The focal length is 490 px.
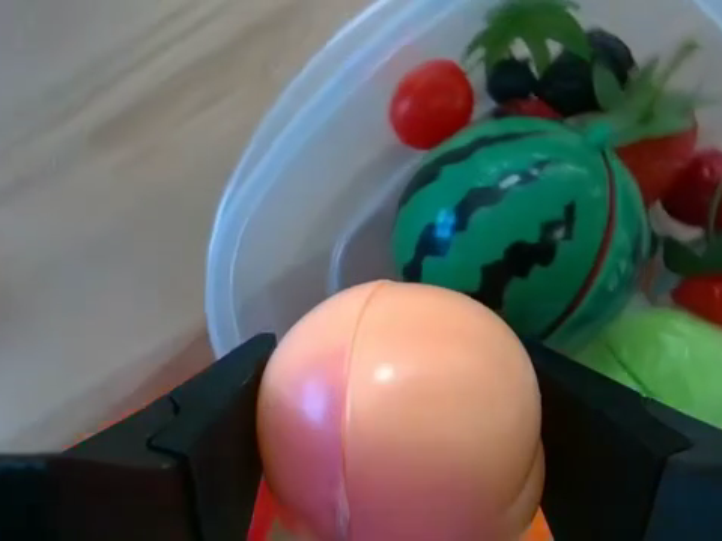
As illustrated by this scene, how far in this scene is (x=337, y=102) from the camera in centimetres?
15.3

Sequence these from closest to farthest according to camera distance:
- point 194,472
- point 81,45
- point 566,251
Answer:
point 194,472, point 566,251, point 81,45

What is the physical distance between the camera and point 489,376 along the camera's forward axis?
7.8cm

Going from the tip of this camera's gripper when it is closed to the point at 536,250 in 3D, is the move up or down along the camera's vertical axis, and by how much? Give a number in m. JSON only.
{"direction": "up", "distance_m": 0.025}

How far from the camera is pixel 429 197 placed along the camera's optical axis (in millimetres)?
118

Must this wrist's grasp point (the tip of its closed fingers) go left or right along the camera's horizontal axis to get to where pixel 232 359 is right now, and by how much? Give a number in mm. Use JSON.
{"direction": "left", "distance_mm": 32}

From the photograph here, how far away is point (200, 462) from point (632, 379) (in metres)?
0.110

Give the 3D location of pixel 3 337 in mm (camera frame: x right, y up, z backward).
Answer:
(-116, -22, -155)

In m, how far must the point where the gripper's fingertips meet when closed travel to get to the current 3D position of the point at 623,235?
0.058

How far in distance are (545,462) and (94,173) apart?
0.150m

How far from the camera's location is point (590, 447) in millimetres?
74

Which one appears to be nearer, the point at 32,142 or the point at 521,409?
the point at 521,409

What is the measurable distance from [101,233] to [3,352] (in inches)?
2.01

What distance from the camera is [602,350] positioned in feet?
0.420

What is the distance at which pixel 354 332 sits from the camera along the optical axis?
8.1 cm

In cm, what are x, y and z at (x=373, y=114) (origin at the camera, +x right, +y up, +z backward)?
(0.4, 4.9, -15.5)

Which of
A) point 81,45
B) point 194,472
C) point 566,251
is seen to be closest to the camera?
point 194,472

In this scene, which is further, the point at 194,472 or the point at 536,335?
the point at 536,335

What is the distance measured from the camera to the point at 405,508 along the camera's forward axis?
0.073m

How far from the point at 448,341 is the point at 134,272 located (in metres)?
0.118

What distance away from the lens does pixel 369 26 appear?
0.150 meters

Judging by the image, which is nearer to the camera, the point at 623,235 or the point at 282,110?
the point at 623,235

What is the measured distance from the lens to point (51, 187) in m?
0.152

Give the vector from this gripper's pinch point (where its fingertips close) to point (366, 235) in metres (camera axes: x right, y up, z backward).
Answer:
(-0.007, 0.032, -0.048)

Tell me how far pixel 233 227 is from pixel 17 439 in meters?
0.103

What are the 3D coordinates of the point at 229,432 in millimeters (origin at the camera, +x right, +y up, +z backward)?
(-20, -24, -73)
